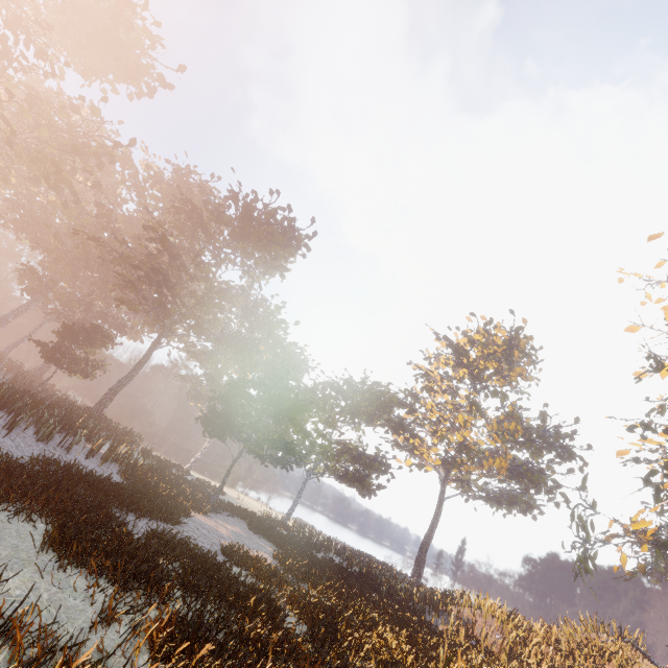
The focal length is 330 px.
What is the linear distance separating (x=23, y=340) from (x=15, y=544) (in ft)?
162

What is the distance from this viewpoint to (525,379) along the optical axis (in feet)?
129

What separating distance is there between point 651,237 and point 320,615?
73.9ft

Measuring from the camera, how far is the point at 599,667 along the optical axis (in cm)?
1717

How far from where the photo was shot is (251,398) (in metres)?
20.4

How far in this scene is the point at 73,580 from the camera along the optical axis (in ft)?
19.6

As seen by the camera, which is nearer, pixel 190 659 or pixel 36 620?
pixel 36 620

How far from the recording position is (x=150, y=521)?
37.4 ft

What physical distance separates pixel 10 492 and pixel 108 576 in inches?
128

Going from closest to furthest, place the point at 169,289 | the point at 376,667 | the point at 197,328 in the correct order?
the point at 376,667 → the point at 169,289 → the point at 197,328

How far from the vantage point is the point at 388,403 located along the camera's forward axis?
3862cm

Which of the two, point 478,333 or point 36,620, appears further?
point 478,333

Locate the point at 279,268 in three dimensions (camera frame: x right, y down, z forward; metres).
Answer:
(-6.05, -7.21, 36.91)

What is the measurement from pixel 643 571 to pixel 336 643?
2811cm

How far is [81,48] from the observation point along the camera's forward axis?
31047 millimetres

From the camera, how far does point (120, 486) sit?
1259cm

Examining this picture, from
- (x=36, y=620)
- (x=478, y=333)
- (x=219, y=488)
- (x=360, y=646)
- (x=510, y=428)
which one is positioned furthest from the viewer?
(x=478, y=333)

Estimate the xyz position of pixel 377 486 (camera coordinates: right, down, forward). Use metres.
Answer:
(4.87, 17.18, 37.53)

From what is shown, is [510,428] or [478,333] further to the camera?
[478,333]

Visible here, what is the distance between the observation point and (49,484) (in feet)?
29.6

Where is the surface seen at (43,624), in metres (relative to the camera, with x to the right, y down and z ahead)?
(-4.04, 4.04, 4.64)

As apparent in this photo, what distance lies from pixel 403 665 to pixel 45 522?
9.81 meters

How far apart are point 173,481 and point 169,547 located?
38.4 feet
